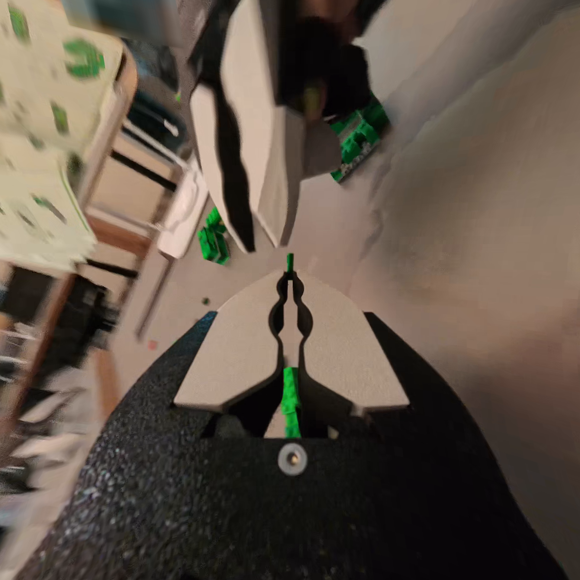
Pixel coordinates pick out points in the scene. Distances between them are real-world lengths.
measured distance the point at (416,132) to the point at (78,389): 0.75 m
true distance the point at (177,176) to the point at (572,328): 3.79 m
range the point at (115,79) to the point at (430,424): 0.56 m
